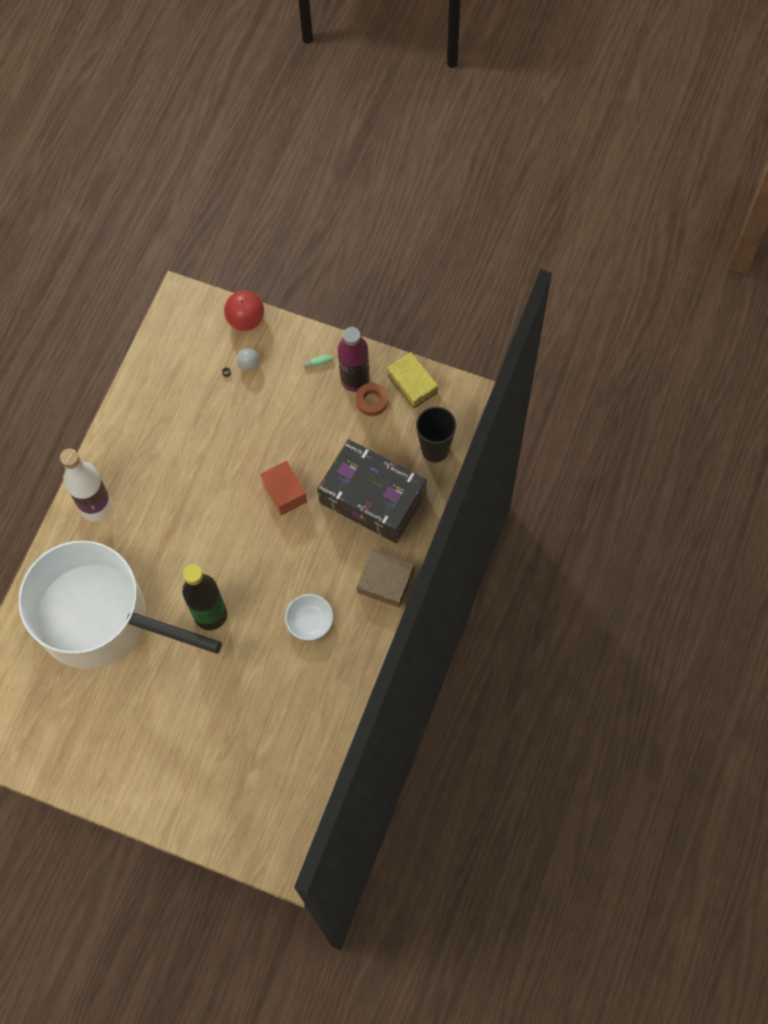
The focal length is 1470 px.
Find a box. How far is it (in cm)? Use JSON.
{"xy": [372, 491], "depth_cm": 260.1}
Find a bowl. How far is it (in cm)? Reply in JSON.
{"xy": [308, 617], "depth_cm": 259.3}
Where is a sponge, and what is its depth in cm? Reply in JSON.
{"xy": [412, 380], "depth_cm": 272.2}
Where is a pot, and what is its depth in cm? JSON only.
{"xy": [90, 607], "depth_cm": 260.6}
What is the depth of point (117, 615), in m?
2.600
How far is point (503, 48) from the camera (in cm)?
377.9
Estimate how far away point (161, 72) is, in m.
3.770
